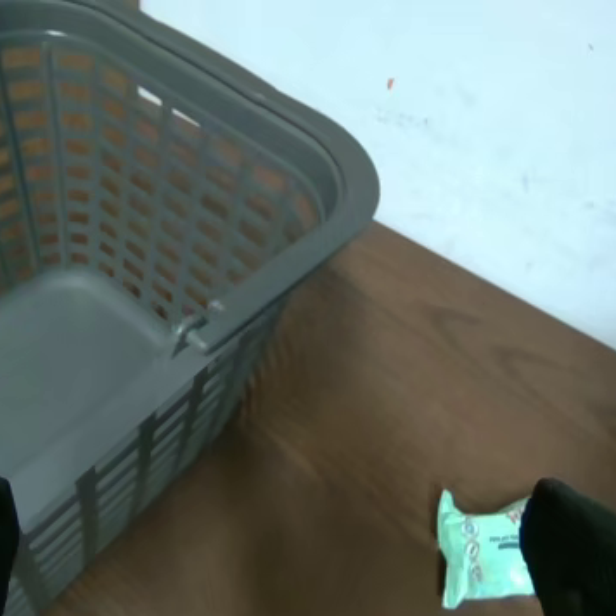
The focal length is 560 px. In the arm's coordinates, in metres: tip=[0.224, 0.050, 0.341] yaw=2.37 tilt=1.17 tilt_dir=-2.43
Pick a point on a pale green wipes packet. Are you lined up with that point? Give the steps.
Pale green wipes packet: pixel (478, 537)
Going straight down, the gripper lands: below the picture
Error right in the picture ~ 0.231 m
Error up in the picture ~ 0.111 m
Picture right, in the arm's axes = (cos(yaw), sin(yaw)) = (cos(2.37), sin(2.37)) = (-0.717, 0.697)
Picture up, in the arm's axes = (-sin(yaw), cos(yaw)) = (-0.697, -0.717)
Move = error right * picture right + error up * picture up = 0.231 * (-0.717, 0.697) + 0.111 * (-0.697, -0.717) = (-0.243, 0.081) m
New position = tip + move = (0.224, 0.050) + (-0.243, 0.081) = (-0.019, 0.131) m
Length of the move = sqrt((-0.243)**2 + 0.081**2) = 0.256 m
Lined up (within 0.02 m)? 0.256 >= 0.02, so no
